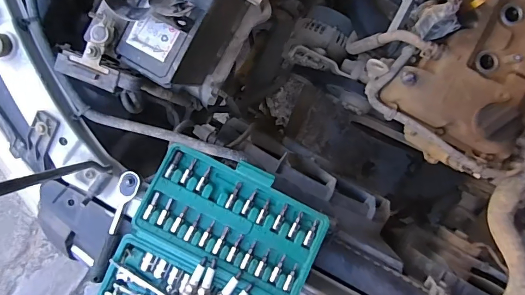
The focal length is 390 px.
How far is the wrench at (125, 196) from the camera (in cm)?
51.6
